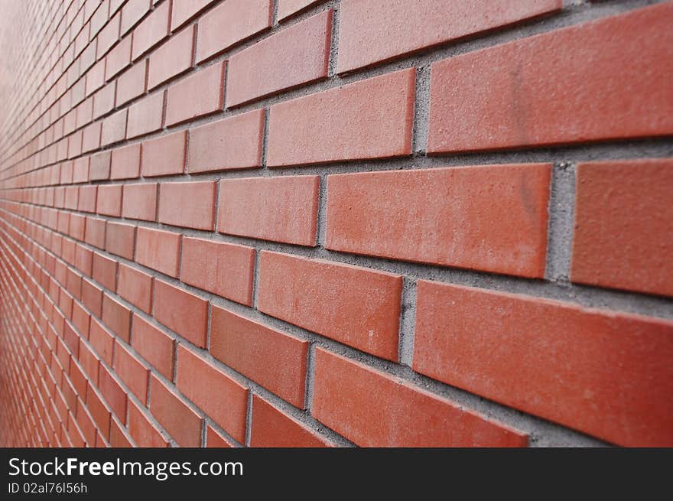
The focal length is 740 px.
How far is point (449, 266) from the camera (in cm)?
47.6
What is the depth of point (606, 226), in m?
0.40
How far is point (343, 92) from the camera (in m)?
0.57
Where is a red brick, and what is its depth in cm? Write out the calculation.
Location: (444, 216)
Opposite edges: (327, 212), (545, 221)
Span in the image = √((545 − 327)² + (221 − 212)²) = 218 px
Real span ≈ 14.0 cm
Distance = focal length × real span ÷ span in the image = 740 × 14.0 ÷ 218 = 47.5 cm
